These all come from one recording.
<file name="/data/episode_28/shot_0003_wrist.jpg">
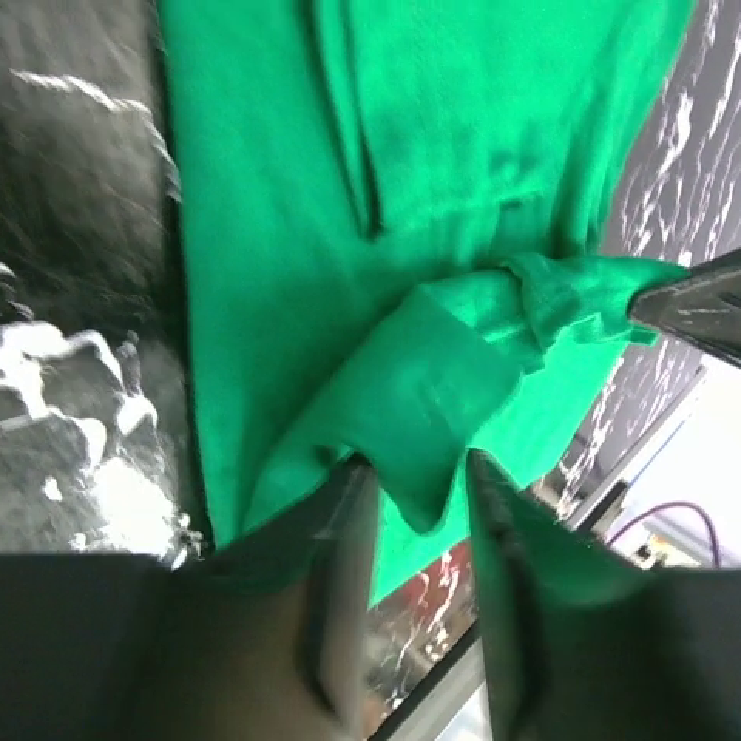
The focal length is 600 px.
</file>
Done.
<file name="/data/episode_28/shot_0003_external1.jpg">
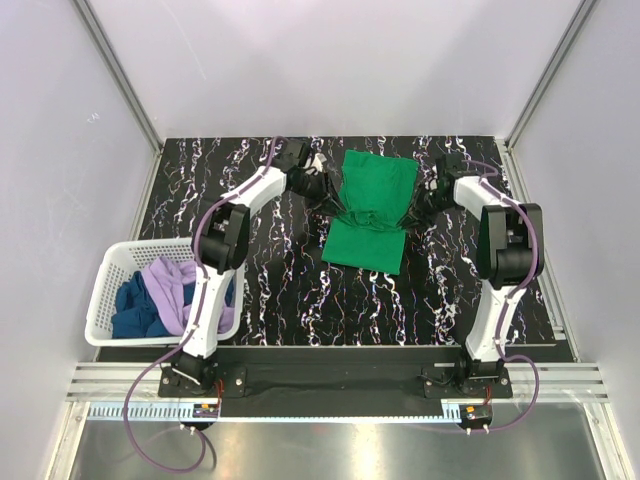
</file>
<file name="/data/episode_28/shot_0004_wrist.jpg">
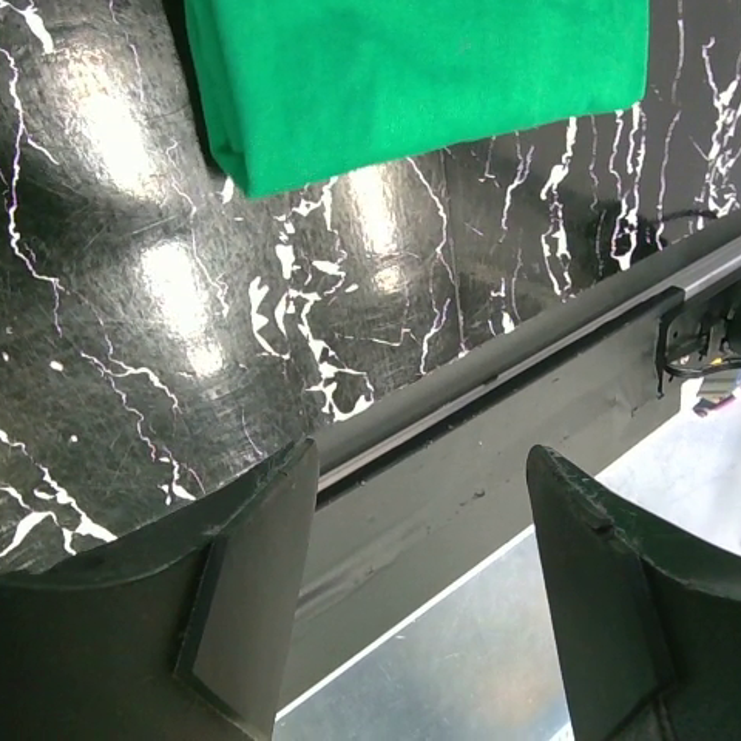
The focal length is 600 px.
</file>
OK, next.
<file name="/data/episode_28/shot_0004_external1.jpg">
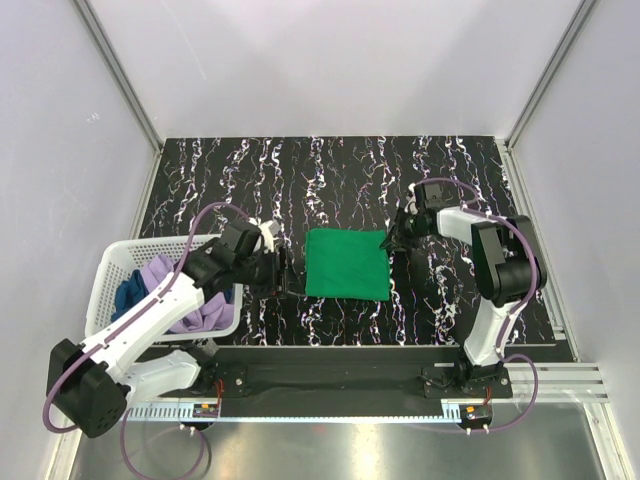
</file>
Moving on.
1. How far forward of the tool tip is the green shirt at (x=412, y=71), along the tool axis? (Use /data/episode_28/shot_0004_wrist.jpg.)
14.7 cm
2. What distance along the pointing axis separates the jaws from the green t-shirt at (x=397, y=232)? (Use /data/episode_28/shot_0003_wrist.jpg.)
6.2 cm
